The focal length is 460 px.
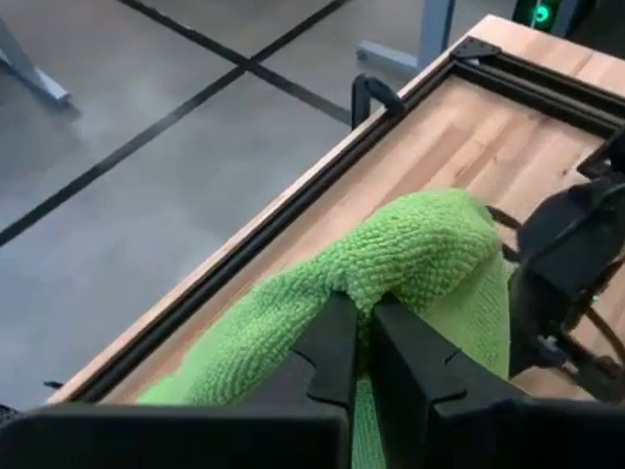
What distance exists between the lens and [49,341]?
1493 mm

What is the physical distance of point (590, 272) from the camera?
11.96 inches

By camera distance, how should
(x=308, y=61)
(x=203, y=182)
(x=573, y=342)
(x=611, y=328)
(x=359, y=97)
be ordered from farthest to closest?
(x=308, y=61)
(x=203, y=182)
(x=359, y=97)
(x=611, y=328)
(x=573, y=342)

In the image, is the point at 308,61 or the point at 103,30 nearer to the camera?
the point at 308,61

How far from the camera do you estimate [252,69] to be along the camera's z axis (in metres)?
2.251

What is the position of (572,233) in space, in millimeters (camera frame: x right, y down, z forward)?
(179, -1, 309)

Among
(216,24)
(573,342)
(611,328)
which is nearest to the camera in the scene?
(573,342)

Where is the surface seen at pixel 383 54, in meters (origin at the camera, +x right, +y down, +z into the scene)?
(0.339, -0.853, 2.152)

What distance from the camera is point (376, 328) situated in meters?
0.086

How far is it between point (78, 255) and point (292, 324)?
1.798 meters

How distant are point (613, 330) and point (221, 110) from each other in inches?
74.54

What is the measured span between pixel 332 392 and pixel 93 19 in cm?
315.1

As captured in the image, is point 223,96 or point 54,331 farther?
point 223,96

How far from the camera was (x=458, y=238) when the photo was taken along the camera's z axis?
112 mm

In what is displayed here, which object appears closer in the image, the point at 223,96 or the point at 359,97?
the point at 359,97

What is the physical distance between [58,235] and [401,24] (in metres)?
1.924

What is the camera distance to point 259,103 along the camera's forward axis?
6.879 feet

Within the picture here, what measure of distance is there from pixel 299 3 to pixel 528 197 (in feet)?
7.872

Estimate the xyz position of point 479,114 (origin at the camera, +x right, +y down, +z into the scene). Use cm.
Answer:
(25.0, -17.9, 67.5)

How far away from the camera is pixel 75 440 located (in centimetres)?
3.4

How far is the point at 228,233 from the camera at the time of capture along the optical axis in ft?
5.499

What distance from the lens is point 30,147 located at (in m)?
2.054

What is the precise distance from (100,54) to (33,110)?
1.583ft
